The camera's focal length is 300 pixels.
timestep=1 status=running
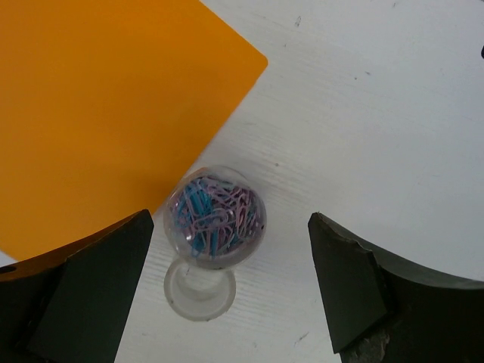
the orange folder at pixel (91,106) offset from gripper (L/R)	Left: 0.096 metres.
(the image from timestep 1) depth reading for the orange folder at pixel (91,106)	0.198 metres.
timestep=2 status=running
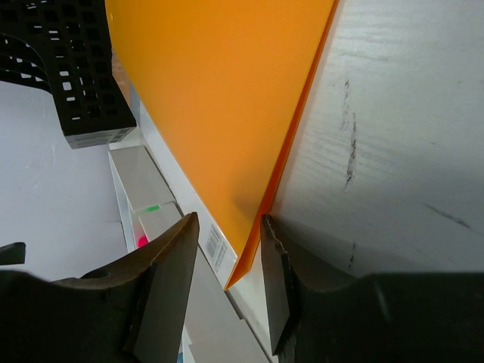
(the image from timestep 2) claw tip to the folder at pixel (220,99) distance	0.062 metres.
